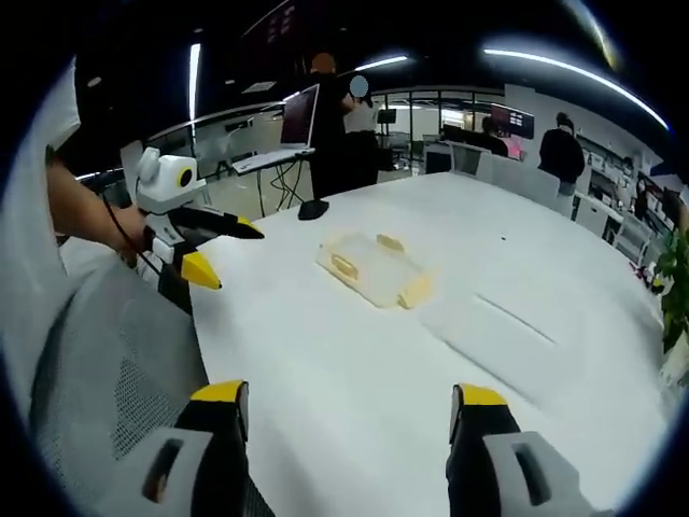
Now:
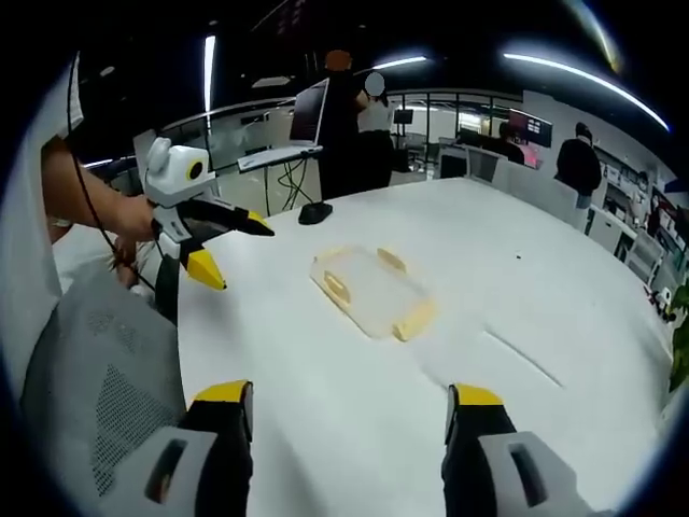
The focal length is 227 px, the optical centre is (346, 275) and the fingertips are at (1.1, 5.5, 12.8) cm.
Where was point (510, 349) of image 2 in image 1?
[504, 314]
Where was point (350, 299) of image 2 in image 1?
[357, 277]
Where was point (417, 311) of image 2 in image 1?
[417, 284]
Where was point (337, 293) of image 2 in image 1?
[345, 272]
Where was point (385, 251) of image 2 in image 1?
[385, 236]
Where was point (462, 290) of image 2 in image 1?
[455, 266]
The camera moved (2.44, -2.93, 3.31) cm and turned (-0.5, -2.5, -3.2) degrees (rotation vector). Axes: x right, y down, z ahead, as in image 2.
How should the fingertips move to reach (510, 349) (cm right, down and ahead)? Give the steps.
Match in image 1: (504, 314)
Lens distortion: too large to triangulate
Depth ≈ 21.1 cm
Right of the camera ≈ 20.0 cm
Down from the camera ≈ 9.0 cm
From the fingertips = (right, down, depth) - fingertips = (20.0, 9.0, 21.1) - (1.1, 5.5, 12.8) = (18.9, 3.5, 8.3) cm
Would the fingertips close on that exact spot? no
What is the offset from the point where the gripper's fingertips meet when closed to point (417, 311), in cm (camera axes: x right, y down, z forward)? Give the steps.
Match in image 1: (417, 284)
Lens distortion: small
With the camera's turn undone = (417, 284) rotated by (0.5, 2.5, 3.2) degrees = (427, 286)
Shift in y = 286 - 311 = -25 px
Pixels from centre = 286 - 275 = 11 px
Depth = (focal length × move down - pixels from centre × move ahead) / shift = (227 × (-2.93) - 11 × 3.31) / (-25) = (-665.11 - 36.41) / (-25) = -701.52 / (-25) = 28.1 cm
Right of the camera ≈ 9.2 cm
Down from the camera ≈ 4.6 cm
From the fingertips = (right, down, depth) - fingertips = (9.2, 4.6, 28.1) - (1.1, 5.5, 12.8) = (8.1, -0.9, 15.3) cm
Would the fingertips close on that exact spot? no
